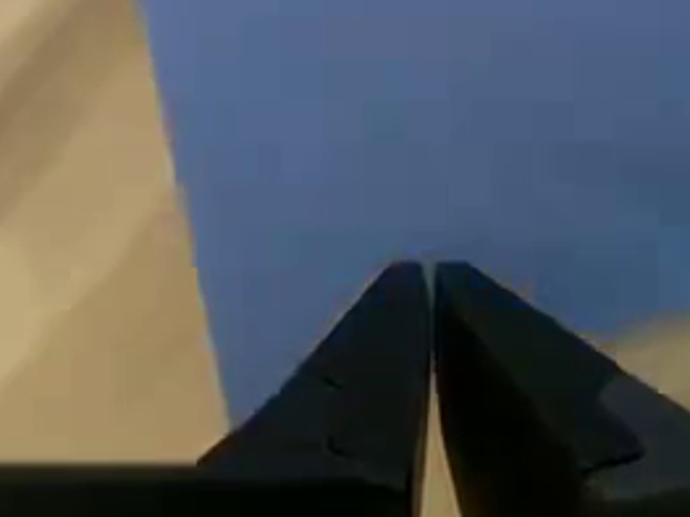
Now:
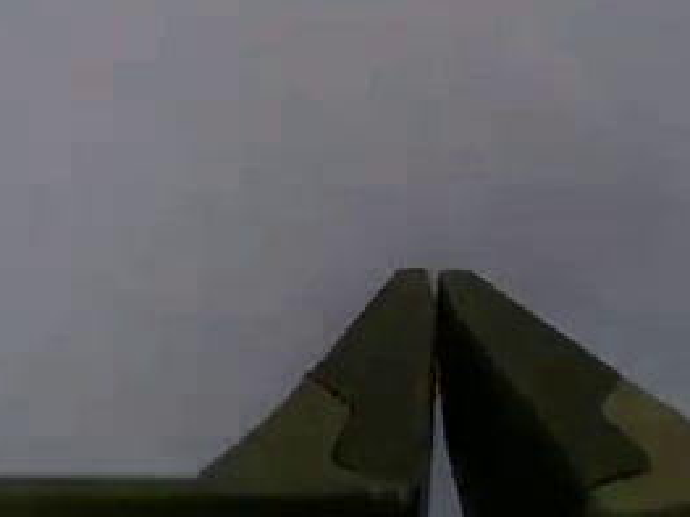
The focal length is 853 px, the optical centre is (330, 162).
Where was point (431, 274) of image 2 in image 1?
on the gripper
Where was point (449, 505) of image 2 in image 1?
on the gripper
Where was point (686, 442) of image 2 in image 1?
on the gripper
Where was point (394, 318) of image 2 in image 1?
on the gripper
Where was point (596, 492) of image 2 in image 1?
on the gripper
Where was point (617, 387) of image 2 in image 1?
on the gripper
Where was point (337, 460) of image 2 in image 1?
on the gripper
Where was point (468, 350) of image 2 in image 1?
on the gripper
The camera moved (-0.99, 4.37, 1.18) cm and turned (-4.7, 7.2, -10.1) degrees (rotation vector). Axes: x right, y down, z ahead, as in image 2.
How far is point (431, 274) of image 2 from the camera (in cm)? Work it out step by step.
Match in image 1: it moves with the camera, so can't triangulate
Depth: about 10.3 cm
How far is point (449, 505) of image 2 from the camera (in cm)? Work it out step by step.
Match in image 1: it moves with the camera, so can't triangulate
Depth: about 10.4 cm
